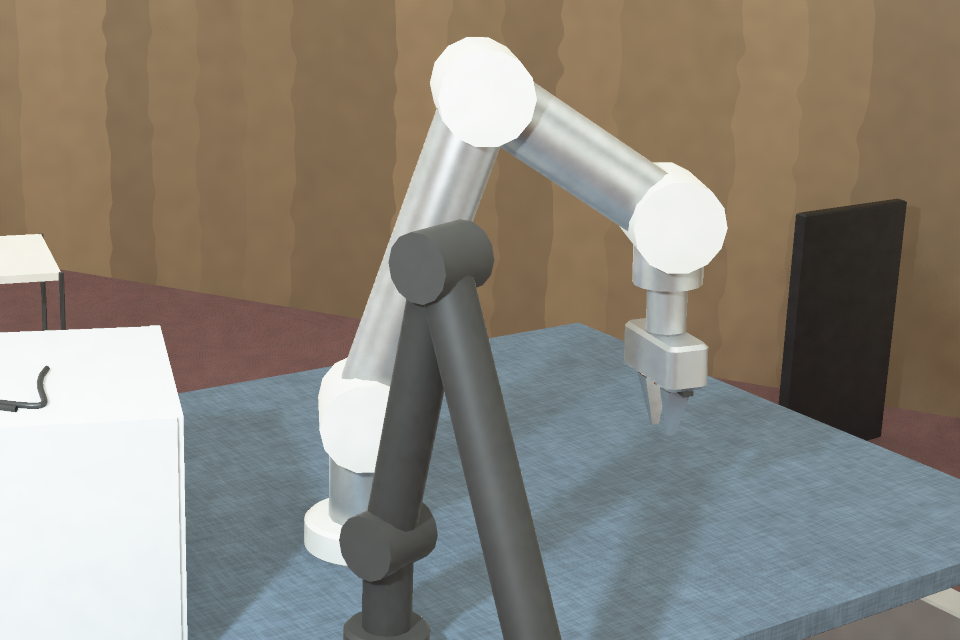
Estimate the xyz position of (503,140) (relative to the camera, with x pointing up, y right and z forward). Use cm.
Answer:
(17.4, 2.3, 159.3)

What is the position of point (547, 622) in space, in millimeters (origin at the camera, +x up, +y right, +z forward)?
(-244, 54, 1329)

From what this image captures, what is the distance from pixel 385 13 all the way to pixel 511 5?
39.9 cm

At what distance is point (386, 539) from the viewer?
4.721ft

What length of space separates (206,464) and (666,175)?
674 millimetres

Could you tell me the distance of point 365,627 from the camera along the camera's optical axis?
4.901ft

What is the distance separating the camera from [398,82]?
4.826 m

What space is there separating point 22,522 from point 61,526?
0.106ft

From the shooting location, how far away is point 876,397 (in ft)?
13.712

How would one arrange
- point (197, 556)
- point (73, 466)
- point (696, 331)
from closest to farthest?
point (73, 466)
point (197, 556)
point (696, 331)

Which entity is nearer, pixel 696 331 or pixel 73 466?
pixel 73 466

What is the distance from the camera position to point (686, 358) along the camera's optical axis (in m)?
1.673

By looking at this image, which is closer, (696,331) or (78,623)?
(78,623)

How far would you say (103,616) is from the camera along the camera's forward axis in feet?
4.721

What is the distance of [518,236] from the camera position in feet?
15.725

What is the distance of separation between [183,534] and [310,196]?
3.659 metres

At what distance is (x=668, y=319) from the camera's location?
169.8 cm

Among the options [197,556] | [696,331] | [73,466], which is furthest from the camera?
[696,331]

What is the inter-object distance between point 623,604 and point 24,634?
22.82 inches

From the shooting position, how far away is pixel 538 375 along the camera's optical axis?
7.610 ft

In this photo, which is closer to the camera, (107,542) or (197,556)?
(107,542)

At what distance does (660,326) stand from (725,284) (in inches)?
114.70

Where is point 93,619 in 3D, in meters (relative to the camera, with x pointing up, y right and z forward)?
(-0.261, -0.337, 1.437)
